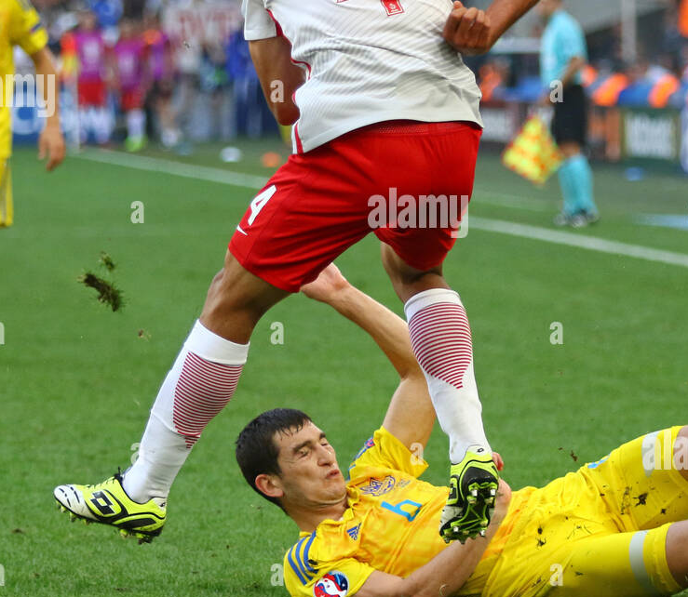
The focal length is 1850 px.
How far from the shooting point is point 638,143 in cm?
2428

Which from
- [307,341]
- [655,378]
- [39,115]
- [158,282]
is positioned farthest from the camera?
[39,115]

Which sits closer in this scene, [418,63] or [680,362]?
[418,63]

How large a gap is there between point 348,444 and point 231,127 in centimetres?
2647

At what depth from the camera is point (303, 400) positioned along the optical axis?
343 inches

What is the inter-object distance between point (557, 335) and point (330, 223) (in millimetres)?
5679

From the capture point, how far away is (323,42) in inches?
200

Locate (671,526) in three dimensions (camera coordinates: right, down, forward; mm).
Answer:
(868, 606, 4878)

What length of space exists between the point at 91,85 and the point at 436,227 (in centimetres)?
2654

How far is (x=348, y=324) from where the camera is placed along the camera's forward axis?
1155 cm

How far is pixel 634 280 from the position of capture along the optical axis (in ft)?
42.6

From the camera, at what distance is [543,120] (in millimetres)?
19021

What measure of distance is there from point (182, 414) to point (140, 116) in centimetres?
2611

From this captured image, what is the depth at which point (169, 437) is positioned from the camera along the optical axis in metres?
5.31

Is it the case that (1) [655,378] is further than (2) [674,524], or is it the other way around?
(1) [655,378]

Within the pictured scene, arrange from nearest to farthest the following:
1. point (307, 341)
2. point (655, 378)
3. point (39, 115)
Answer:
point (655, 378), point (307, 341), point (39, 115)

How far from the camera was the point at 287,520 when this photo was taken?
6.47 m

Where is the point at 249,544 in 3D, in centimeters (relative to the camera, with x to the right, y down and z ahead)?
(-31, 80, 608)

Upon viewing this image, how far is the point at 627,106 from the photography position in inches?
969

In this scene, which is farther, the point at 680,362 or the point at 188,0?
the point at 188,0

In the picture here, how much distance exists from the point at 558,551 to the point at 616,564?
0.19m

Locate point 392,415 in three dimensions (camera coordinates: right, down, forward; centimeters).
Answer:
(15, 36, 563)

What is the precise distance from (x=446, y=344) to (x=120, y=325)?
6.43 meters
